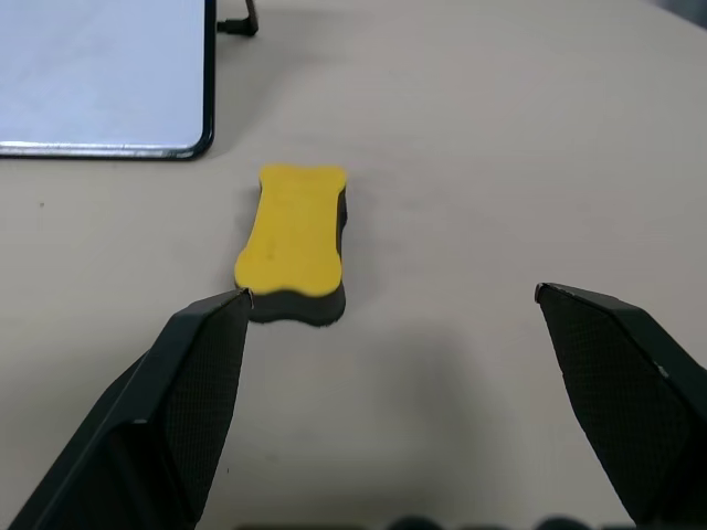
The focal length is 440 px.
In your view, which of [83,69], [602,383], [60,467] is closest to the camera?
[60,467]

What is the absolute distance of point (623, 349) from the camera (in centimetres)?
7.1

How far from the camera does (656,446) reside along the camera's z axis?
0.211ft

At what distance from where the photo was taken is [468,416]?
127mm

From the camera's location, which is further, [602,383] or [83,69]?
[83,69]

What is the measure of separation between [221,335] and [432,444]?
2.87 inches

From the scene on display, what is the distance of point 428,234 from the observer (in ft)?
0.603

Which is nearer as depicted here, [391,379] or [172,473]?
[172,473]

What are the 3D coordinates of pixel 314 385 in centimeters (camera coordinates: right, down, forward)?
(-1.0, 3.8, 13.6)

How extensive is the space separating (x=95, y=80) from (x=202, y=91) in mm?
48

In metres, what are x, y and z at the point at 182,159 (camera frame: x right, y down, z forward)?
(-0.078, -0.050, 0.204)

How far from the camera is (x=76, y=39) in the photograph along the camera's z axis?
19.6cm

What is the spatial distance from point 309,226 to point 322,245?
1.0 cm

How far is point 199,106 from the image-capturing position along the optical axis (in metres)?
0.203

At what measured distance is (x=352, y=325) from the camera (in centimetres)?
15.3

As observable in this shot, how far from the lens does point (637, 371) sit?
68 millimetres

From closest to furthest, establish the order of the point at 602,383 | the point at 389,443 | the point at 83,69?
the point at 602,383, the point at 389,443, the point at 83,69

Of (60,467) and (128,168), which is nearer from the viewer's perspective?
(60,467)

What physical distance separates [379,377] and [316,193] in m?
0.072

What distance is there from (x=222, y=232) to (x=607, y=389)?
0.476ft

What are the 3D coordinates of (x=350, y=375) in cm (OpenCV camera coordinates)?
(0.1, 3.6, 13.9)

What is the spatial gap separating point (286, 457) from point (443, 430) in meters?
0.045

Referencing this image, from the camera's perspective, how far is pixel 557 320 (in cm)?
9.5
